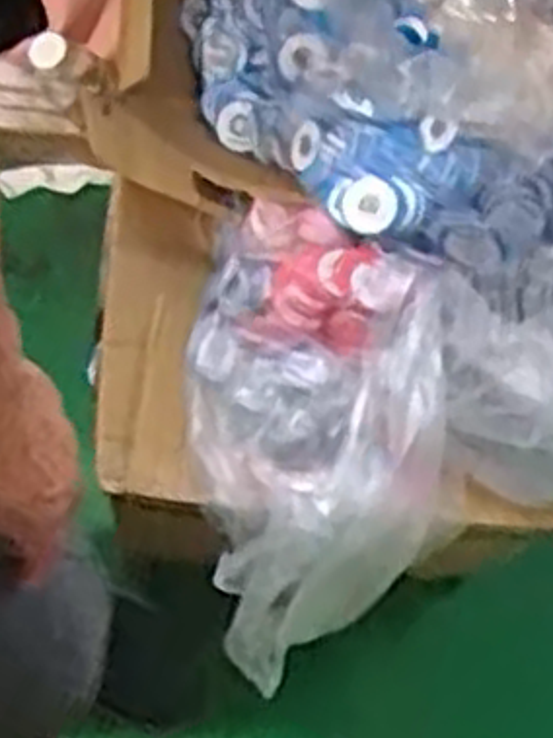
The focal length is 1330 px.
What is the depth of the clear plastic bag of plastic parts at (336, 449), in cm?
106.7
